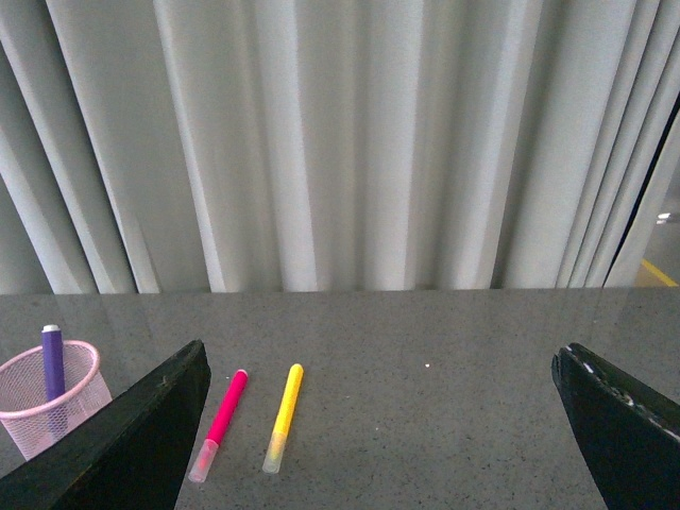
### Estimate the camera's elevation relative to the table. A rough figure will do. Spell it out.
fourteen inches

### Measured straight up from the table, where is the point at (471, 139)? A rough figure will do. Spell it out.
nine inches

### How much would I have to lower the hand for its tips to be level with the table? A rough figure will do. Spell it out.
eleven inches

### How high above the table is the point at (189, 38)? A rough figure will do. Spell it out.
fourteen inches

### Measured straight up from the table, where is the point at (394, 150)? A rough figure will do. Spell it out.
nine inches

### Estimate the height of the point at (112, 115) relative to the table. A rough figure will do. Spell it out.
eleven inches

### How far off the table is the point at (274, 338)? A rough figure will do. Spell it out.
zero inches

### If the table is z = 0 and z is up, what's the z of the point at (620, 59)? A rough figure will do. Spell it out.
thirteen inches

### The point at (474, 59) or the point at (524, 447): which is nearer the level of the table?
the point at (524, 447)

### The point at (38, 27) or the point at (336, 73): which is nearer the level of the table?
the point at (336, 73)

